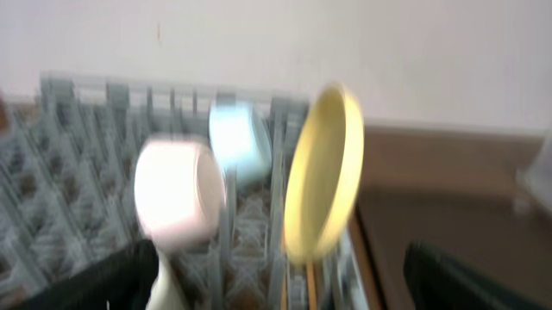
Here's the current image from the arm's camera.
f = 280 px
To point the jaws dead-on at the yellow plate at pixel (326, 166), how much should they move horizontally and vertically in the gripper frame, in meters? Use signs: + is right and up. [+0.055, -0.080]
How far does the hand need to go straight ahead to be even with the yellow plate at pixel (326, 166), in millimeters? 211
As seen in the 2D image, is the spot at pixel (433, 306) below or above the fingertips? below
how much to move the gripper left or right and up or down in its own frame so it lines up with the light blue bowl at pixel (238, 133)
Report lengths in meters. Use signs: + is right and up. [-0.048, -0.053]
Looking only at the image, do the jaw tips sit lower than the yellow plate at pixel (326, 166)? yes
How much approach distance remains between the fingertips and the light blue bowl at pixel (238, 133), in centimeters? 24.6
